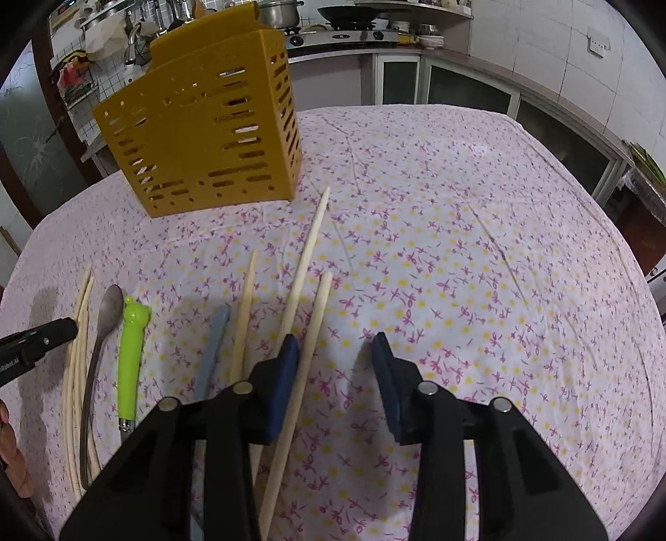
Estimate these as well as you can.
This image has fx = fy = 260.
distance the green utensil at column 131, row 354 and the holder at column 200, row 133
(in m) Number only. 0.15
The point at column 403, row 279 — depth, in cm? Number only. 14
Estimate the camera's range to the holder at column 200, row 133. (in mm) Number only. 141
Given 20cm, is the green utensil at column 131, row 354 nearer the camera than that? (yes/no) Yes
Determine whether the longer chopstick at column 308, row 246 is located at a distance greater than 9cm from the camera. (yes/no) Yes
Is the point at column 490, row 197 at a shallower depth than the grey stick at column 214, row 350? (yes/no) No
